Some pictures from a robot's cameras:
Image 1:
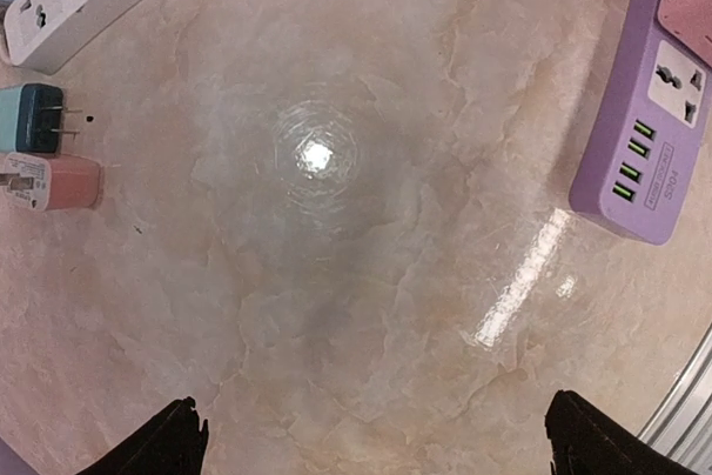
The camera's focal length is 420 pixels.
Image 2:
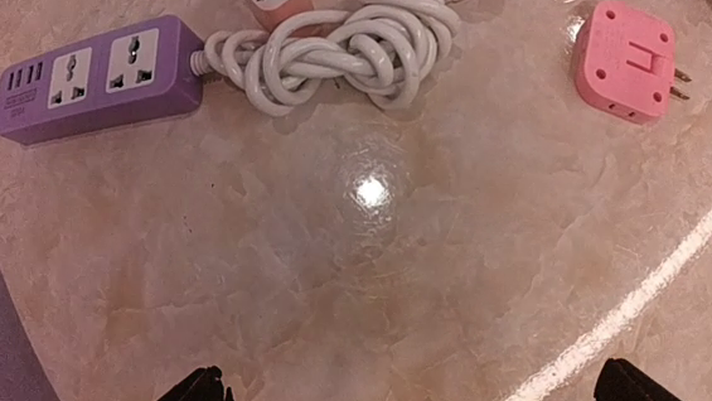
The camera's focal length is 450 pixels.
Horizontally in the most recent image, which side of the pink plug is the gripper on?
left

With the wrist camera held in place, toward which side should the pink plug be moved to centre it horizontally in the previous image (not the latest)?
right

